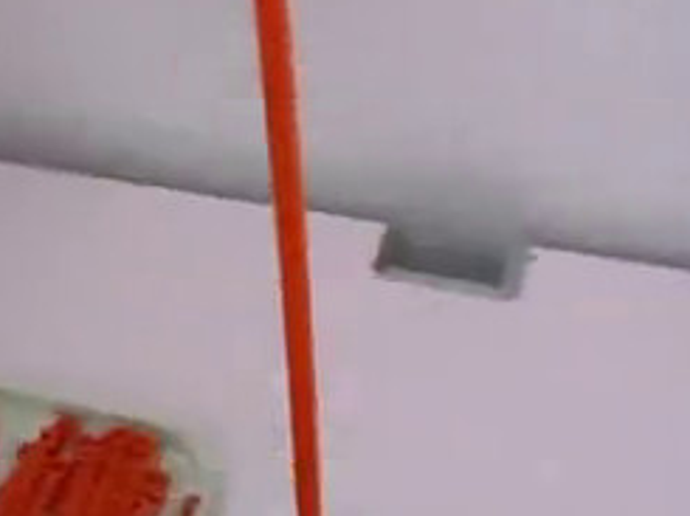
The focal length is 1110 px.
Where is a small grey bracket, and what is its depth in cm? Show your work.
Location: (435, 260)
Opposite edges: (379, 253), (521, 274)
Span in pixels = √((521 - 379)² + (274 - 253)²) = 144 px
True span ≈ 6.4 cm
Depth = focal length · true span / span in pixels = 1110 · 6.4 / 144 = 49.3 cm
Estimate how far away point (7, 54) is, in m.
0.532
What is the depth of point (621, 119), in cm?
45.1
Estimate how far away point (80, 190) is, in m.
0.545
